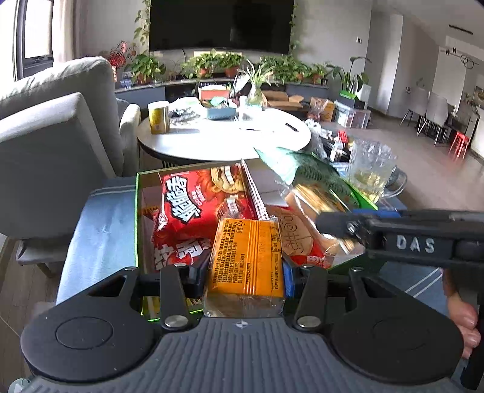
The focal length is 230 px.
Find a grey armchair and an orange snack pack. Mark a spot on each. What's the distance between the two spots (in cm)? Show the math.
Grey armchair: at (68, 137), depth ≈ 30.1 cm
Orange snack pack: at (246, 279), depth ≈ 11.4 cm
Offset across the image ≈ 34.7 cm
Depth offset = 30.1 − 11.4 = 18.7 cm
Straight-line distance = √(offset across the image² + depth offset²) = √(34.7² + 18.7²) = 39.4 cm
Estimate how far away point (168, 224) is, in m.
0.21
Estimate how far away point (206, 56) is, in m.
1.93
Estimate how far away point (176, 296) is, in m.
0.07
